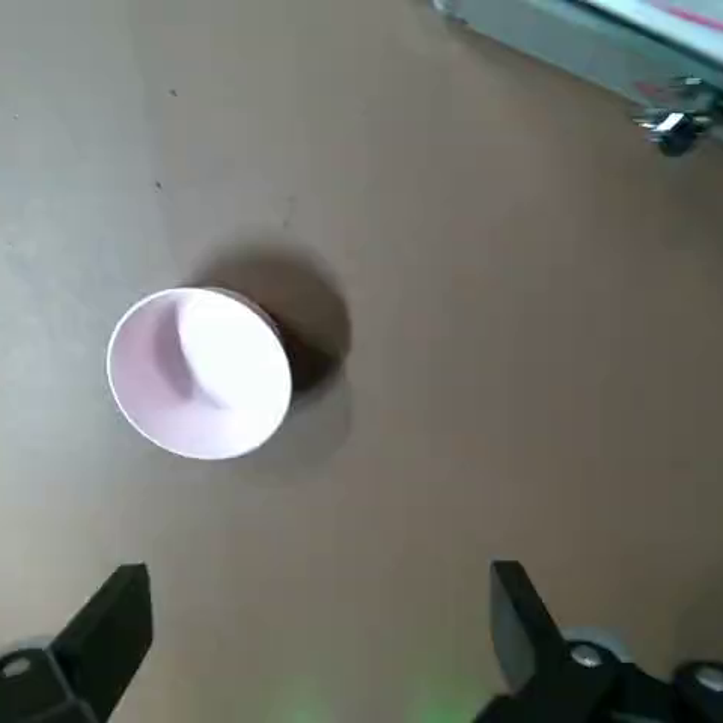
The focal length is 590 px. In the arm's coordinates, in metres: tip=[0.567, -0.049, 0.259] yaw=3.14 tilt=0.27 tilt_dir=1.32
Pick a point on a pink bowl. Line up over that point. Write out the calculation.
Pink bowl: pixel (199, 375)
Going straight down, the gripper lands at: (371, 304)
Offset right in the picture ~ -0.125 m
Offset up in the picture ~ -0.054 m
Picture right, in the arm's axes = (cos(yaw), sin(yaw)) = (cos(3.14), sin(3.14)) = (-1.000, 0.002)
Picture up, in the arm's axes = (-sin(yaw), cos(yaw)) = (-0.002, -1.000)
Move = offset right * picture right + offset up * picture up = -0.125 * (-1.000, 0.002) + (-0.054) * (-0.002, -1.000) = (0.125, 0.054) m
Goal = tip + move = (0.567, -0.049) + (0.125, 0.054) = (0.692, 0.005) m
Length of the move = sqrt(0.125**2 + 0.054**2) = 0.136 m
Lined up before the move (within 0.02 m)? 0.136 >= 0.02, so no
